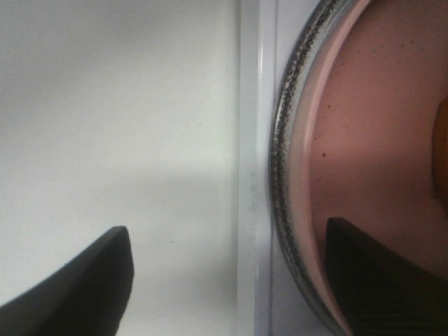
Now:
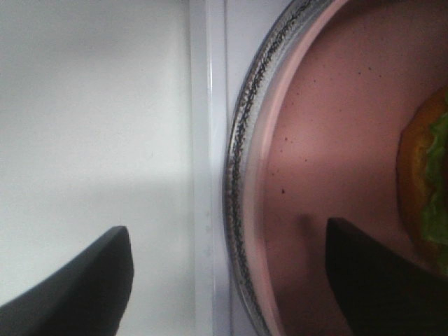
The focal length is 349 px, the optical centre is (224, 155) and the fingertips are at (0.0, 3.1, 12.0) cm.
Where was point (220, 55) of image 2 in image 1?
[270, 28]
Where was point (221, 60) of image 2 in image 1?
[271, 32]
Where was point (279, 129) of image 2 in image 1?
[324, 99]
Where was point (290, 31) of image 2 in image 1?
[338, 5]
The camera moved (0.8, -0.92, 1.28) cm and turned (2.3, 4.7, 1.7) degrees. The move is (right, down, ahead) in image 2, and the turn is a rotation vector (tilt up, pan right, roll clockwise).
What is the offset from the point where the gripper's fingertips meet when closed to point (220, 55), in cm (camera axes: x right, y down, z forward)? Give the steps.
Match in image 1: (270, 28)
Lens distortion: small
Without the rotation = (270, 28) rotated by (-2.3, -4.7, -1.7) degrees = (237, 44)
Disparity in x = 237 - 220 = 17 px
Pixels from centre = 237 - 224 = 13 px
Depth = (focal length * move right - pixels from centre * move ahead) / disparity = (349 * 0.8 - 13 * 1.28) / 17 = (279.2 - 16.64) / 17 = 262.56 / 17 = 15.4 cm
Right of the camera = (x - centre x) * depth / focal length = (220 - 224) * 15.4 / 349 = -0.2 cm
Down from the camera = (y - centre y) * depth / focal length = (55 - 155) * 15.4 / 349 = -4.4 cm
Offset = (right, down, depth) - fingertips = (-0.2, -4.4, 15.4) - (0.0, 3.1, 12.0) = (-0.2, -7.5, 3.4) cm
Between the fingers? no
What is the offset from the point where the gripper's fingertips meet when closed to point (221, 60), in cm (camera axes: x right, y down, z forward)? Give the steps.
Match in image 1: (271, 32)
Lens distortion: small
Without the rotation = (271, 32) rotated by (-2.3, -4.7, -1.7) degrees = (238, 47)
Disparity in x = 238 - 221 = 17 px
Pixels from centre = 238 - 224 = 14 px
Depth = (focal length * move right - pixels from centre * move ahead) / disparity = (349 * 0.8 - 14 * 1.28) / 17 = (279.2 - 17.92) / 17 = 261.28 / 17 = 15.4 cm
Right of the camera = (x - centre x) * depth / focal length = (221 - 224) * 15.4 / 349 = -0.1 cm
Down from the camera = (y - centre y) * depth / focal length = (60 - 155) * 15.4 / 349 = -4.2 cm
Offset = (right, down, depth) - fingertips = (-0.1, -4.2, 15.4) - (0.0, 3.1, 12.0) = (-0.1, -7.3, 3.4) cm
Between the fingers? no
